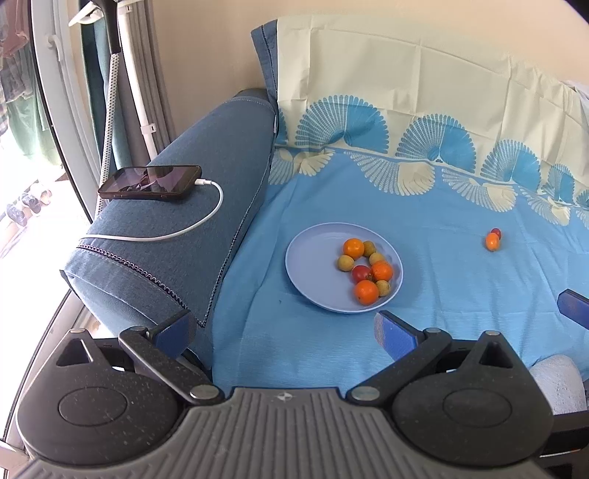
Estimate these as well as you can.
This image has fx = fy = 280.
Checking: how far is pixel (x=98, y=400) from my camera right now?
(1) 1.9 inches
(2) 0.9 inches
(1) 1.9 inches
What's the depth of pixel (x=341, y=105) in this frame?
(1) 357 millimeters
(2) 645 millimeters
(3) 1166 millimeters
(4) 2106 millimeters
(2) 645 millimeters
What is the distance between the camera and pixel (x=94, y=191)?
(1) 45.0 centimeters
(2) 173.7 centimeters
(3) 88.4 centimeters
(3) 88.4 centimeters
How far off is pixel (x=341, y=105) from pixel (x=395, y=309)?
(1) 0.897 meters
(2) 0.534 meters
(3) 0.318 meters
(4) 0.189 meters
(2) 0.534 meters
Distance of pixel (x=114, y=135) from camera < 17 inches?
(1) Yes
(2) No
(2) No
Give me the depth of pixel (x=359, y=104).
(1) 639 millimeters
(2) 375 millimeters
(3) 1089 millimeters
(1) 639 millimeters
